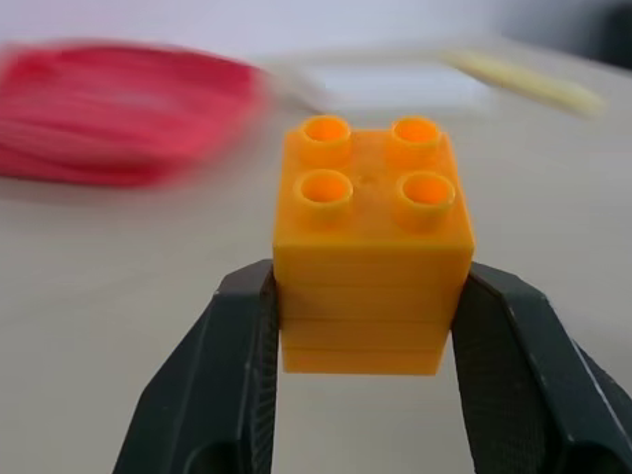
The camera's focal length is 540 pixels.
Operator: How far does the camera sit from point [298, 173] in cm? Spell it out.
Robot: Ten centimetres.
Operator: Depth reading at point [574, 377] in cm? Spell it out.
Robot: Six centimetres.
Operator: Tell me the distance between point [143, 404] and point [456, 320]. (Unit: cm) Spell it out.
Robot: Six centimetres.
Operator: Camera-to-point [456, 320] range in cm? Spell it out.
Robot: Ten centimetres.
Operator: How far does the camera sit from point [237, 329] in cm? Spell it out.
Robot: Seven centimetres.
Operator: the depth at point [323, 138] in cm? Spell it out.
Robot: Ten centimetres.
